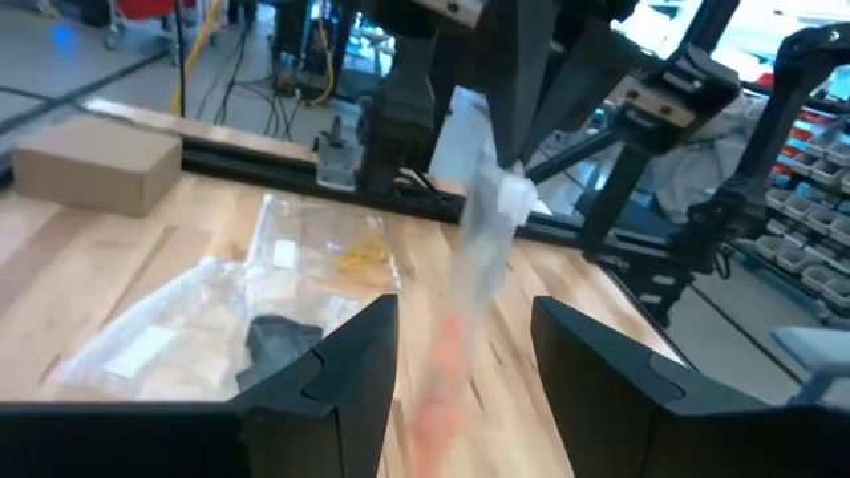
How far does the cardboard box at 98,165 sit to either side of the jaws? In metres, please.
Answer:
Left by 0.316 metres
how far ahead along the gripper direction is the cardboard box at 98,165
In metres, please.
Answer:
0.296 metres
